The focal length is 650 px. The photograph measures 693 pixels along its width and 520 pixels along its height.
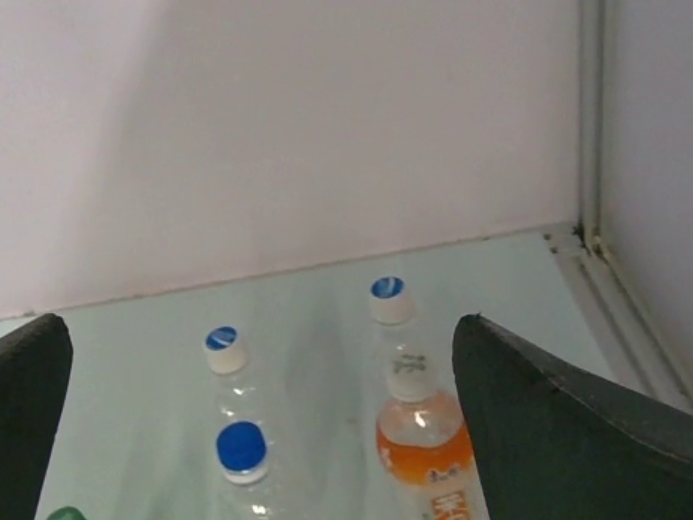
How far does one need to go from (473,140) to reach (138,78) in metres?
0.413

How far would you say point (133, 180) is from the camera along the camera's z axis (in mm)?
820

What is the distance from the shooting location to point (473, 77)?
76.7 cm

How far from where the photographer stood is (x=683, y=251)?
25.28 inches

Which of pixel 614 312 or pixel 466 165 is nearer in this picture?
pixel 614 312

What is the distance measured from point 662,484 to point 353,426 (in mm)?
596

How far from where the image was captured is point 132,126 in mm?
776

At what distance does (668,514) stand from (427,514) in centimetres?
37.5

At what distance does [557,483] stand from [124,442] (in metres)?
0.665

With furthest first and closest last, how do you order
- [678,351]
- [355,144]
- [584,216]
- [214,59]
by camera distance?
[584,216] > [355,144] > [214,59] > [678,351]

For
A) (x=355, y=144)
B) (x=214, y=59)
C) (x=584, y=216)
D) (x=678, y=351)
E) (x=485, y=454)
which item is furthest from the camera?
(x=584, y=216)

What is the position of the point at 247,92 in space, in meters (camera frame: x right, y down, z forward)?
(-0.119, -0.201, 0.760)

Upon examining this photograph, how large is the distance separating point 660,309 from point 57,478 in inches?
25.92

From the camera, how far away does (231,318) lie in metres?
0.828

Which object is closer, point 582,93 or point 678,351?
point 678,351

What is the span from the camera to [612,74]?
0.733 metres

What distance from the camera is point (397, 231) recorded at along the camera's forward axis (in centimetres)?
88.2

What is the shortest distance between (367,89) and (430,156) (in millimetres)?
120

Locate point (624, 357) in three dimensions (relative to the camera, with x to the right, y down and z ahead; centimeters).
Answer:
(27.5, 9.7, 68.5)

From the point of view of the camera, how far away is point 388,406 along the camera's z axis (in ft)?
1.355

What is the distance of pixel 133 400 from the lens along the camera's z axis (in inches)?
28.83

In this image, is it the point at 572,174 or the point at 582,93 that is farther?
the point at 572,174

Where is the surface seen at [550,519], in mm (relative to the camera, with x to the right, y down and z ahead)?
(31, 40, 103)
